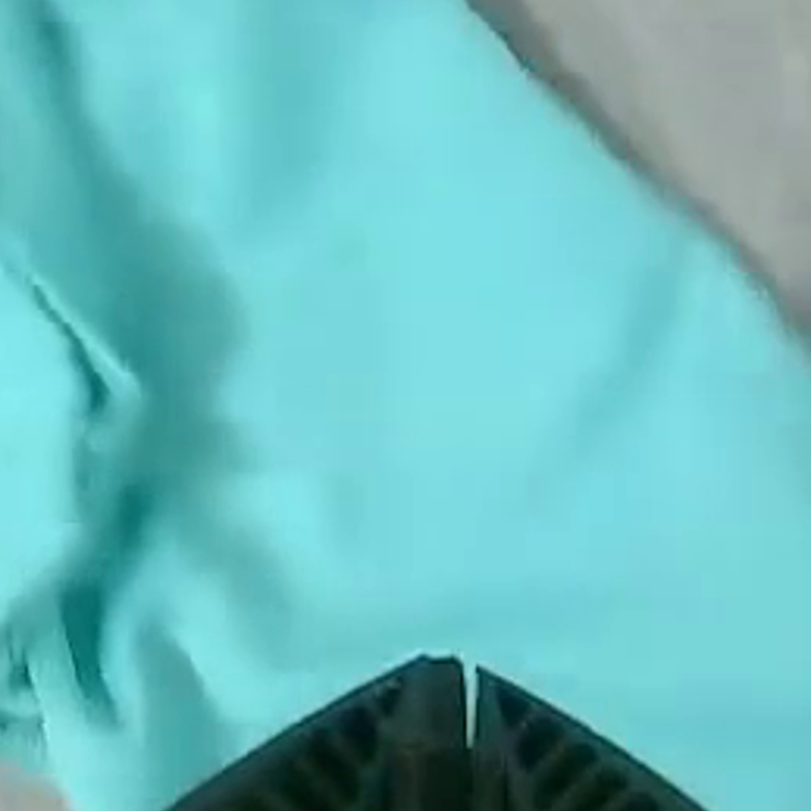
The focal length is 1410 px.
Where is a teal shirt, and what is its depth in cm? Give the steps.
Position in the image: (468, 414)
Edges: (9, 756), (577, 122)
Size in the image = √((577 - 9)² + (756 - 122)²) = 851 px
True size ≈ 13.6 cm
Distance = focal length · true size / size in the image = 1410 · 13.6 / 851 = 22.5 cm
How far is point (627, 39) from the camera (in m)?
0.214
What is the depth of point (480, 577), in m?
0.228
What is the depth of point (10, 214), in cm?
21.2
